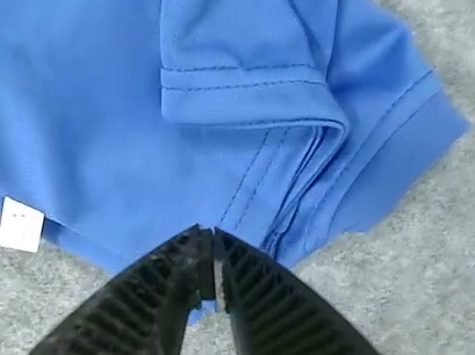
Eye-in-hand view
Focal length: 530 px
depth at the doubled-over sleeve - 17.9 cm.
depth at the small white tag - 20.8 cm.
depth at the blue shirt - 19.0 cm.
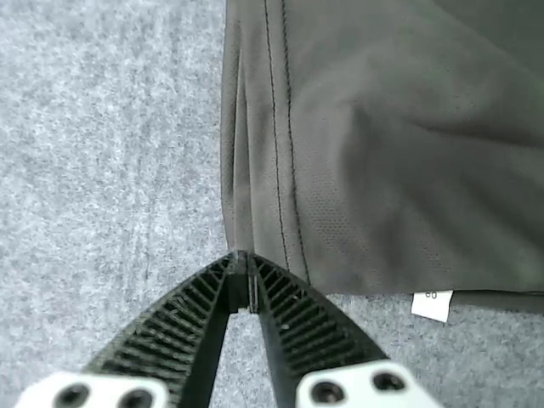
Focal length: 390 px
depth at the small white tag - 16.2 cm.
